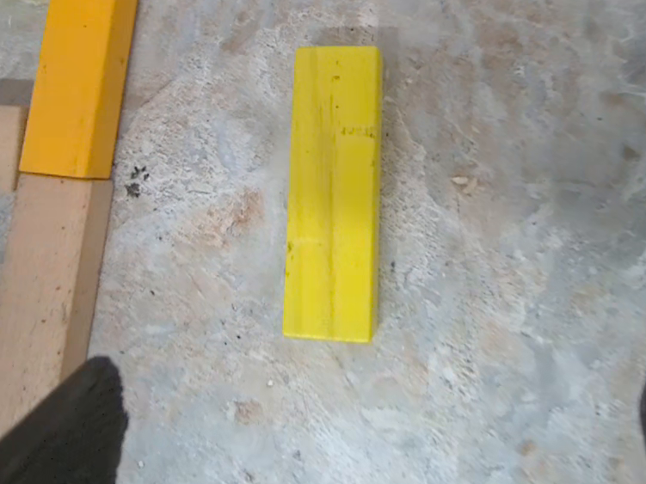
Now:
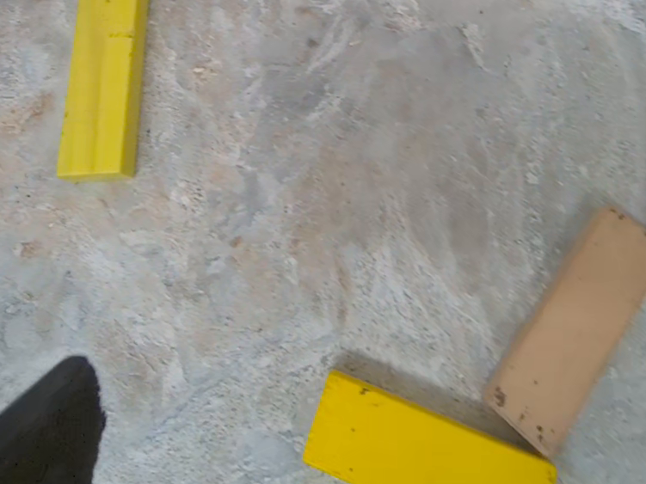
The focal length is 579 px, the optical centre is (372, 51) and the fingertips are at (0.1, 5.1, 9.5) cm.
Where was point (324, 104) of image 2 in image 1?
out of view
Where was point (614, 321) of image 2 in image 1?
out of view
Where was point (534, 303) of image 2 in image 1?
out of view
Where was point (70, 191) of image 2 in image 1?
[293, 340]
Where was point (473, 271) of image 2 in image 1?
out of view
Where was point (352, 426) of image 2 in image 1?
out of view
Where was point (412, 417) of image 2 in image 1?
out of view
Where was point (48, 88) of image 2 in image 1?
[253, 184]
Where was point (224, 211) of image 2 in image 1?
[505, 398]
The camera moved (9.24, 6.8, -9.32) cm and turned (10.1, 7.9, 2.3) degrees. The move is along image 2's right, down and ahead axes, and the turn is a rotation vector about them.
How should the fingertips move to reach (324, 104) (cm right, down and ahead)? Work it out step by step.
Match in image 1: out of view, so can't triangulate
Estimated depth ≈ 28.0 cm
Right of the camera ≈ -2.3 cm
Down from the camera ≈ 2.4 cm
From the fingertips = (right, down, depth) − fingertips = (-2.3, 2.4, 28.0) − (0.1, 5.1, 9.5) = (-2.4, -2.7, 18.5) cm
Between the fingers? no
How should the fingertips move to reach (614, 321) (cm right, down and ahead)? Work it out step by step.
Match in image 1: out of view, so can't triangulate
Estimated depth ≈ 23.1 cm
Right of the camera ≈ 9.7 cm
Down from the camera ≈ 10.0 cm
From the fingertips = (right, down, depth) − fingertips = (9.7, 10.0, 23.1) − (0.1, 5.1, 9.5) = (9.6, 4.9, 13.6) cm
Between the fingers? no
